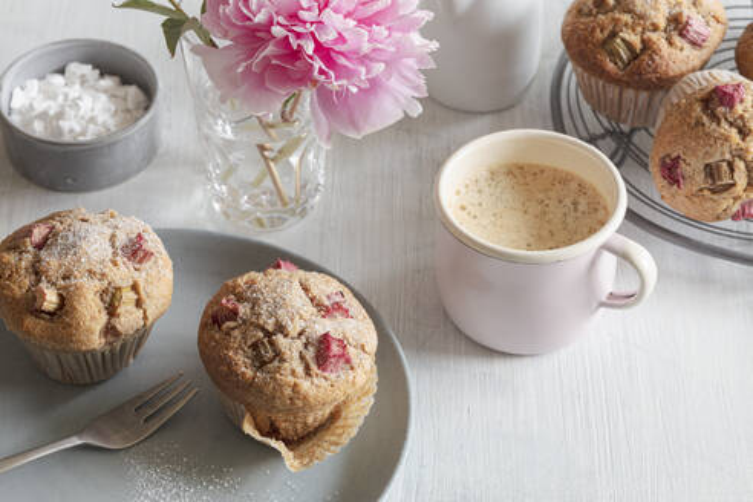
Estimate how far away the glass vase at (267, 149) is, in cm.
88.1
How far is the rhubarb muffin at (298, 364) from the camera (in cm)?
76.8
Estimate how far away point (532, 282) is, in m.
0.810
